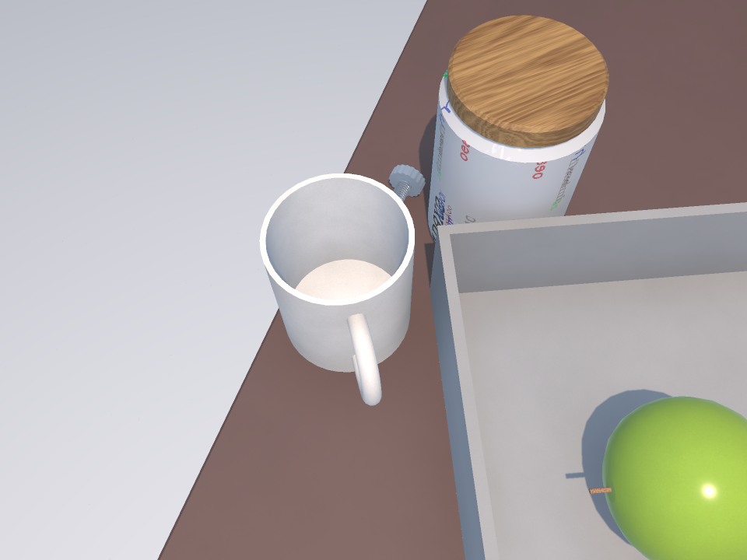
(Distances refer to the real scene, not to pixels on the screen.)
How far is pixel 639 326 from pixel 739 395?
6.6cm

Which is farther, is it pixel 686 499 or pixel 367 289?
pixel 367 289

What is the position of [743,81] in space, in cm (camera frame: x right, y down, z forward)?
(28.0, -15.0, 50.5)

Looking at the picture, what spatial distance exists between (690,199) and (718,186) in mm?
24

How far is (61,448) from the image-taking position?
1.014 m

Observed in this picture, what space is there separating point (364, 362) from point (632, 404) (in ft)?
0.554

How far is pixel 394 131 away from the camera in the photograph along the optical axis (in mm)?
489

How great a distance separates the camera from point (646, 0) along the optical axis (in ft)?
1.801

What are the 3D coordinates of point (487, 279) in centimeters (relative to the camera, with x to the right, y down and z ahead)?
(7.0, 0.0, 40.8)

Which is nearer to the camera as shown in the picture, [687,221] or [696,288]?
[687,221]

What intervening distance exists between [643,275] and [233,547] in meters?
0.292

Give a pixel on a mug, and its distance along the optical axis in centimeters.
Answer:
(338, 261), 43.4 centimeters

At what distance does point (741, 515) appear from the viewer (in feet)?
0.929

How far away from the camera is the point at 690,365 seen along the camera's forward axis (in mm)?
396

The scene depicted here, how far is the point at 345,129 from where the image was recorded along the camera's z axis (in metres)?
1.297

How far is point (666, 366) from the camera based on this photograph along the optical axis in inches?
15.60

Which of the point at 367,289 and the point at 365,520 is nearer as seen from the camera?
the point at 365,520

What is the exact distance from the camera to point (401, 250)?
38.0cm
